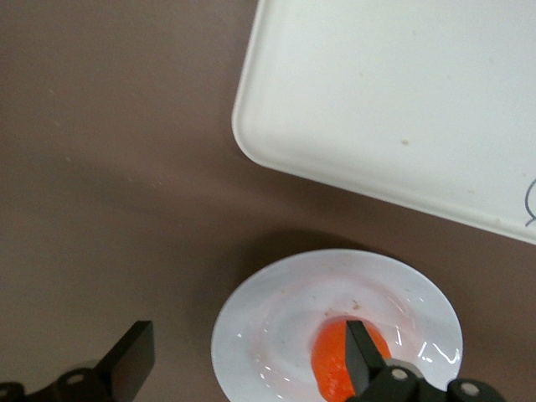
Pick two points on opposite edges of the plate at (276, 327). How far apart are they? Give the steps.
Actual span ≈ 22.1 cm
Edge pixels: (214, 325), (459, 325)
Span in pixels = 459 − 214 = 245 px
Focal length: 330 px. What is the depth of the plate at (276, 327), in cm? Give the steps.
Depth = focal length × actual span ÷ span in pixels = 330 × 22.1 ÷ 245 = 29.8 cm
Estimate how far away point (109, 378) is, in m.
0.11
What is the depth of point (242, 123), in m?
0.26
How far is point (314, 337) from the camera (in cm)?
32.2
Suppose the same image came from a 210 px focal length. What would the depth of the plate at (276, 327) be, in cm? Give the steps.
Depth = focal length × actual span ÷ span in pixels = 210 × 22.1 ÷ 245 = 18.9 cm
